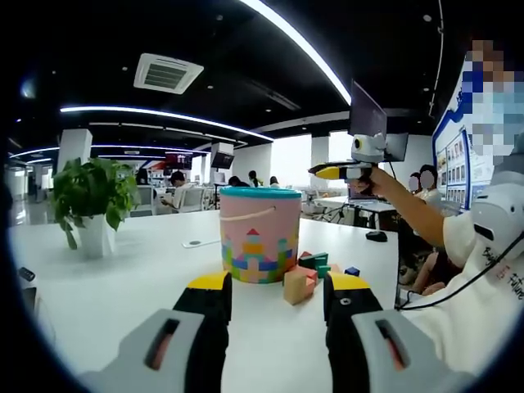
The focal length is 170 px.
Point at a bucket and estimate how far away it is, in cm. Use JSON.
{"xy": [259, 217], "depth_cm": 33.2}
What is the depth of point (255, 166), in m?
6.246
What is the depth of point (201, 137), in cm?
582.6
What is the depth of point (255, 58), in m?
2.037
